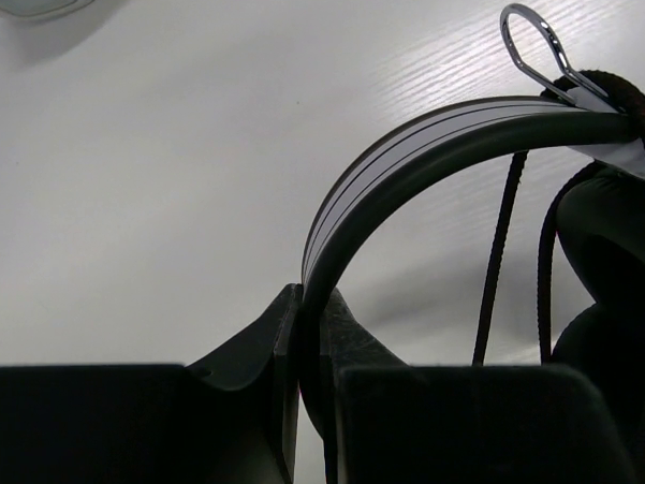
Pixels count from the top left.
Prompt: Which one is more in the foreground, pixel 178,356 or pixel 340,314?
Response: pixel 340,314

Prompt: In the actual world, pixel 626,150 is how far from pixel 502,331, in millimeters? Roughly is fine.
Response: 204

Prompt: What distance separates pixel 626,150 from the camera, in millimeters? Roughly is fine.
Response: 98

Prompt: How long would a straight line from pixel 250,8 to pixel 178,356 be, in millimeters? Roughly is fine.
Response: 274

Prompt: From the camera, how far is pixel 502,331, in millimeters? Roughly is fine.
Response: 278

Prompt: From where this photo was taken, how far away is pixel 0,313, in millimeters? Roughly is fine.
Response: 381

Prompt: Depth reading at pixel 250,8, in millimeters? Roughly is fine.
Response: 310

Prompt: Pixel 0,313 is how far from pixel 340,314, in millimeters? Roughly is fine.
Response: 405

